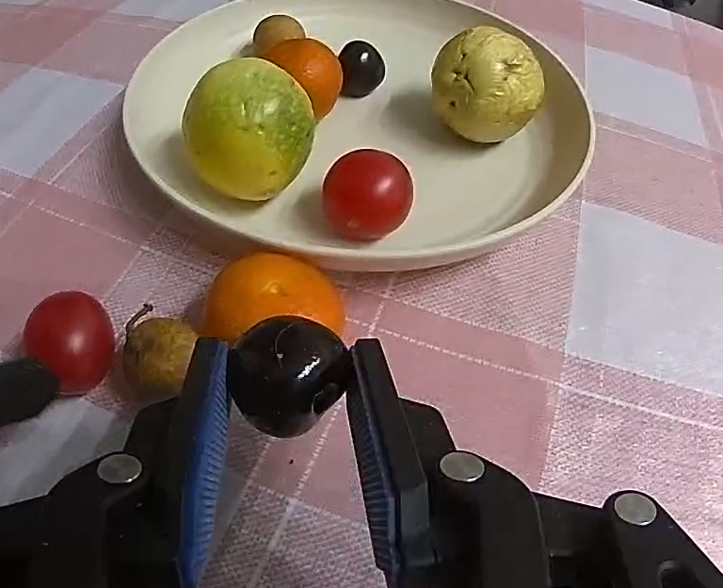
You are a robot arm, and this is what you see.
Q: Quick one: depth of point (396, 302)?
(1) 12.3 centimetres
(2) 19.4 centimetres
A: 2
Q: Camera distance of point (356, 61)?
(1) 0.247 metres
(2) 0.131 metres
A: 1
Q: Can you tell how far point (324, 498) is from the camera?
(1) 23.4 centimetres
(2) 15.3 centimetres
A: 2
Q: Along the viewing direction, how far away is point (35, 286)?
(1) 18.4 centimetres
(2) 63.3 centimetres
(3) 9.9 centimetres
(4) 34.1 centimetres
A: 1
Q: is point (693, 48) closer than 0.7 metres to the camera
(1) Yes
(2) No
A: 1
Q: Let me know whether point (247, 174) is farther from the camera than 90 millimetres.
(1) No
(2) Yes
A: 2
